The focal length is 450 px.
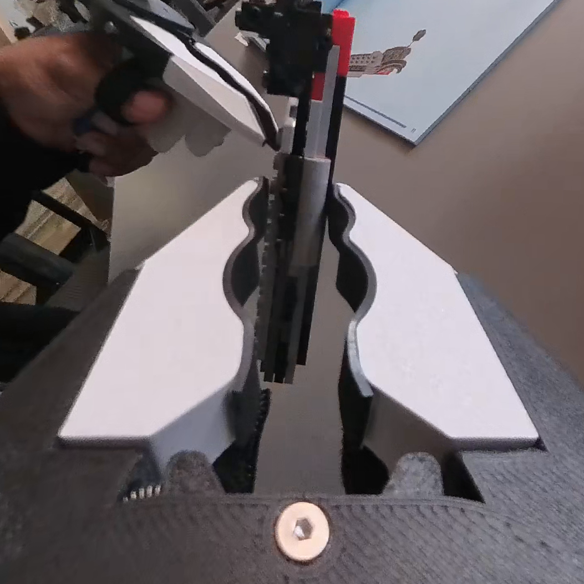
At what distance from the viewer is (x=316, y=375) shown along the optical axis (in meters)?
0.20

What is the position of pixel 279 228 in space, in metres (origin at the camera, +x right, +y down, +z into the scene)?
(-0.004, -0.021, 0.136)

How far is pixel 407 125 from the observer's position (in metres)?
0.22

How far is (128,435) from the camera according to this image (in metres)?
0.07

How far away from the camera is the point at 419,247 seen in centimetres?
10.2

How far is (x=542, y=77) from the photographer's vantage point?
18.3cm

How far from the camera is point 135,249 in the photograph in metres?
0.38

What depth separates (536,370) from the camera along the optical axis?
0.252 feet

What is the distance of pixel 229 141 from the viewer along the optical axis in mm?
360

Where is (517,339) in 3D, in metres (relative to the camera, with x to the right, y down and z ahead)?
(0.041, 0.008, 0.082)

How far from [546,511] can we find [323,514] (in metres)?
0.03

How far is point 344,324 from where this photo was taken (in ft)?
0.65

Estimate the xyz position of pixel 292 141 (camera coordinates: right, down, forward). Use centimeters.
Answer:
(0.0, -4.5, 12.6)

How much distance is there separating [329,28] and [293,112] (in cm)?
2.4
